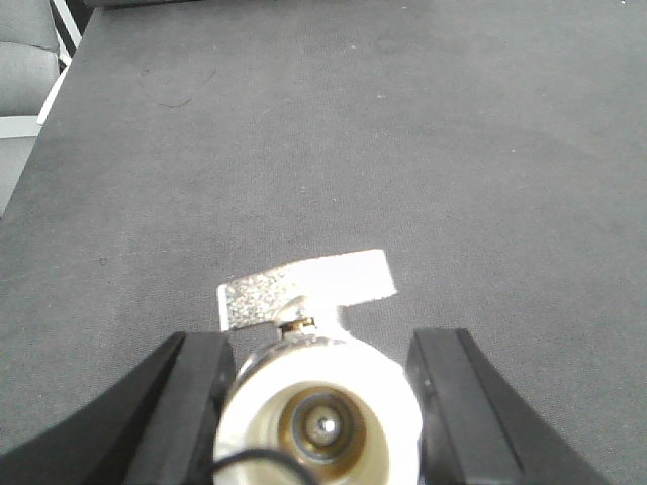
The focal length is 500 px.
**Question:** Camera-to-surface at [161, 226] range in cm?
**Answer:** 52.5

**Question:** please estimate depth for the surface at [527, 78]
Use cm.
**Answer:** 64.1

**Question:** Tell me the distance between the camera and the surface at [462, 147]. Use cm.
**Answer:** 57.0

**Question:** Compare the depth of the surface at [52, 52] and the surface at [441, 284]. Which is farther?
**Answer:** surface at [52, 52]

